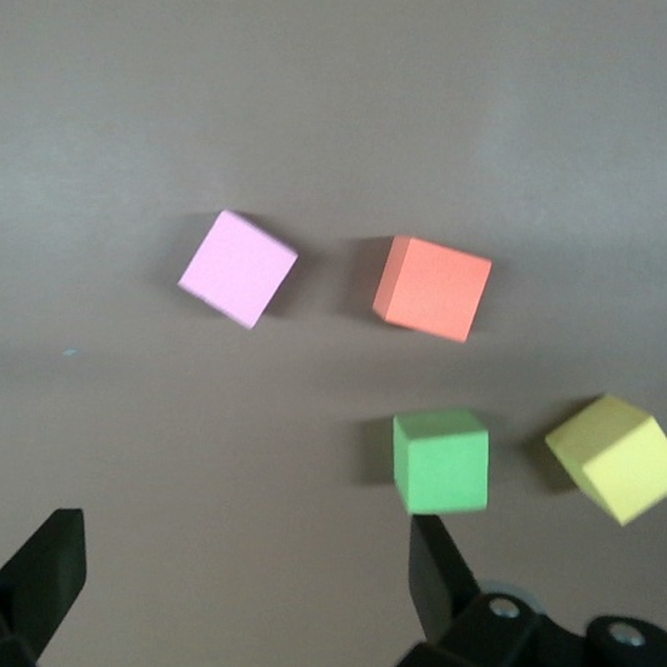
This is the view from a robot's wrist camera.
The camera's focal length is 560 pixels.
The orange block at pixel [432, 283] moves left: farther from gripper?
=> no
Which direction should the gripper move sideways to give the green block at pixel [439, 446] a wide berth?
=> left
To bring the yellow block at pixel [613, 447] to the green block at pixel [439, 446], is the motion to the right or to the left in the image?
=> left
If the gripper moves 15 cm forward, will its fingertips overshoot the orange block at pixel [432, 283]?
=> no
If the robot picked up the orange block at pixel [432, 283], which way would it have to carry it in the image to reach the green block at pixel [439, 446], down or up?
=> down
